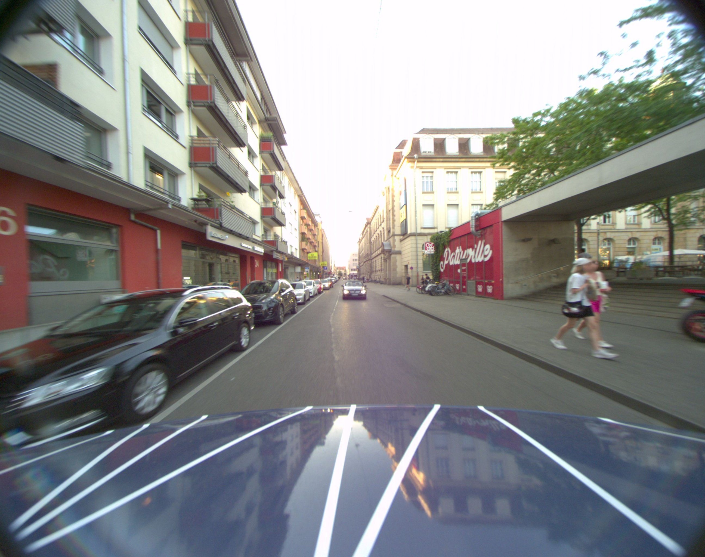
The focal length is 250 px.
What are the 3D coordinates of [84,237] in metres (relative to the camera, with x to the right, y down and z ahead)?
(-7.75, -1.27, 7.14)

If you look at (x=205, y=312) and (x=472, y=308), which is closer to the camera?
(x=205, y=312)

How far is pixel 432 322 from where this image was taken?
30.4 ft

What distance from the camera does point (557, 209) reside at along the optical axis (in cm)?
1157

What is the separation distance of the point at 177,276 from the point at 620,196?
18.2 metres

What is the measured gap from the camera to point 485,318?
887cm

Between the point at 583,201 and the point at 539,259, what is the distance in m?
3.54

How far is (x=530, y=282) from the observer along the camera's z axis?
13118 millimetres

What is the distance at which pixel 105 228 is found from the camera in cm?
746

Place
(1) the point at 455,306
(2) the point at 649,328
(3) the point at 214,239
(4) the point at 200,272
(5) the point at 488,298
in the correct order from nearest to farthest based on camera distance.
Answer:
(2) the point at 649,328 → (3) the point at 214,239 → (1) the point at 455,306 → (5) the point at 488,298 → (4) the point at 200,272

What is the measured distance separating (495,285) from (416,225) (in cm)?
2116

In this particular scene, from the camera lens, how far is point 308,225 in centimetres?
5018

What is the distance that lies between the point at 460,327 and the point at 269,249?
16.5 metres

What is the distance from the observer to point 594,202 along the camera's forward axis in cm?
1061

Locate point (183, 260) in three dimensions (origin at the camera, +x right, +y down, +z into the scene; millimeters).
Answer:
(-7642, -943, 11082)

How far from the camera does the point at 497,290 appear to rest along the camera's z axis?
13.6 meters

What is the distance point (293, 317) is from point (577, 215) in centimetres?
1514

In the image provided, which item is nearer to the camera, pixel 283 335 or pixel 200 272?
pixel 283 335

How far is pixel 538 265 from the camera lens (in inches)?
517

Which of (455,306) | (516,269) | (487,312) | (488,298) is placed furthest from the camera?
(488,298)

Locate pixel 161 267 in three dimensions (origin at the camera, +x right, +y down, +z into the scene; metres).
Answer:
(-7.46, -0.53, 9.59)

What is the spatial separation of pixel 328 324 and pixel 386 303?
24.6ft

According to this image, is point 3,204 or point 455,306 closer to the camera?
point 3,204
